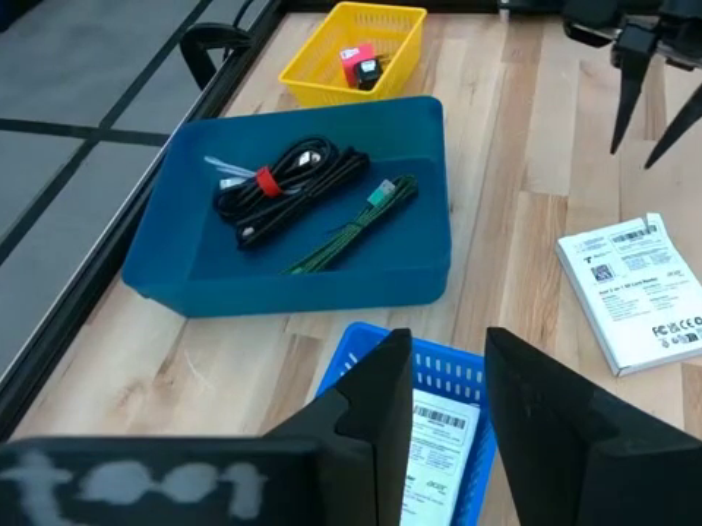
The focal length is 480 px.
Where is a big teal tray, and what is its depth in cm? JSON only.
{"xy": [385, 278], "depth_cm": 35.0}
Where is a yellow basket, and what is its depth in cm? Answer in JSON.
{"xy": [385, 27], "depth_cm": 56.9}
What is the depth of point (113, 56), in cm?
241.0
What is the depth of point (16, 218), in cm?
179.7
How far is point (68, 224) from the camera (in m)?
1.746
